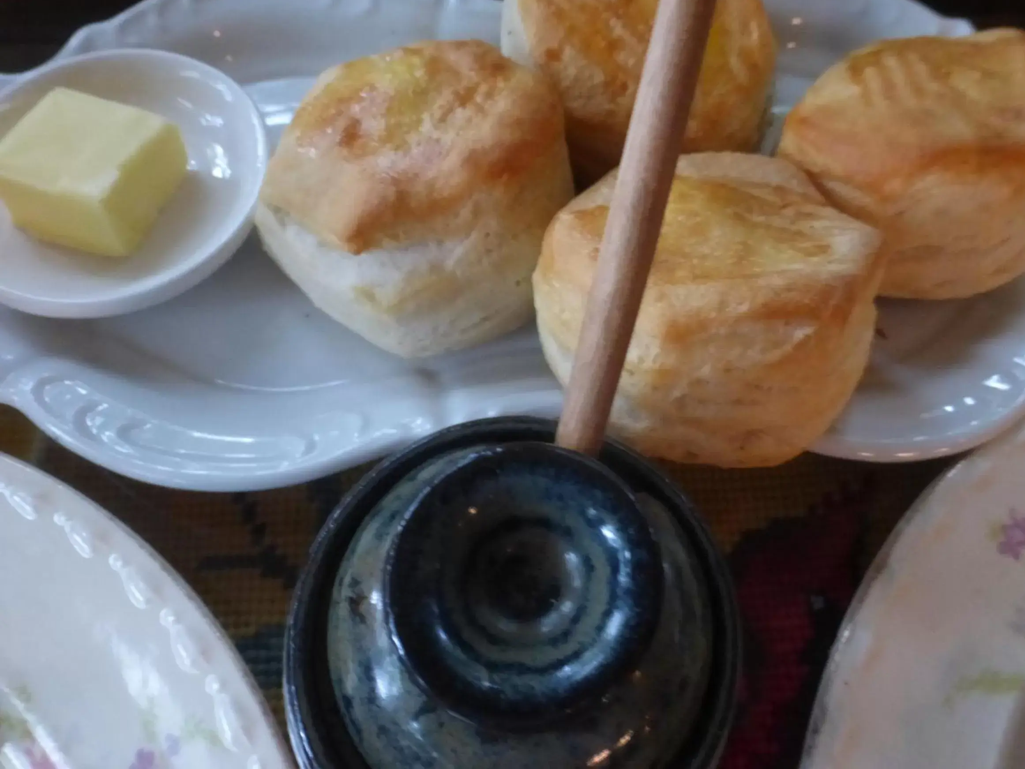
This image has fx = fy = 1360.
Input: Not the length, the width: how wide is the baked scone at column 726, row 313? Round it. Answer in a sentence.
Output: The baked scone at column 726, row 313 is roughly 6 centimeters across.
Input: What's the range from the camera to the glossy glazed bowl lid at column 517, row 585? Round it. Answer in a sentence.
Output: The image puts the glossy glazed bowl lid at column 517, row 585 at a depth of 20 centimeters.
